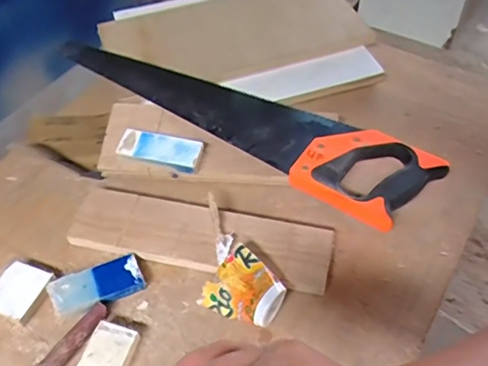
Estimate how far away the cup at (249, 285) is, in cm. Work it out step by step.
Edge pixels: (217, 270), (275, 316)
Physical size: about 7.2 cm
Size in the image = sqrt((275 - 217)^2 + (316 - 270)^2) = 74 px
Focal length: about 500 px
Depth = focal length * physical size / size in the image = 500 * 7.2 / 74 = 48.6 cm
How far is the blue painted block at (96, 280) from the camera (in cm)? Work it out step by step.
Edge pixels: (51, 301), (141, 271)
Physical size: about 9.7 cm
Size in the image = sqrt((141 - 51)^2 + (301 - 271)^2) = 95 px
Depth = focal length * physical size / size in the image = 500 * 9.7 / 95 = 51.1 cm
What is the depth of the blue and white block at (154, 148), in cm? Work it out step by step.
Edge pixels: (118, 142), (199, 159)
Physical size: about 9.5 cm
Size in the image = sqrt((199 - 118)^2 + (159 - 142)^2) = 83 px
Depth = focal length * physical size / size in the image = 500 * 9.5 / 83 = 57.2 cm
